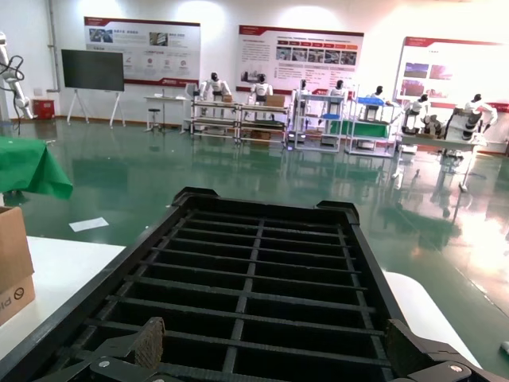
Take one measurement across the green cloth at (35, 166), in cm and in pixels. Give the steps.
Real size ≈ 31.1 cm
Edges: (33, 192), (38, 140)
Apparent size = √((38 − 33)² + (192 − 140)²) = 52 px
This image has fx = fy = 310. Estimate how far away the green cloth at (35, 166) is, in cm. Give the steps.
Distance = focal length × real size ÷ apparent size = 310 × 31.1 ÷ 52 = 185.4 cm
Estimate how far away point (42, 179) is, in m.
1.869
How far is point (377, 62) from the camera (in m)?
6.805
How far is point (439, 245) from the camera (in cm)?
267.0
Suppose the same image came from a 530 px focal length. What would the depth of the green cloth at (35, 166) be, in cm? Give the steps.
Distance = focal length × real size ÷ apparent size = 530 × 31.1 ÷ 52 = 317.0 cm
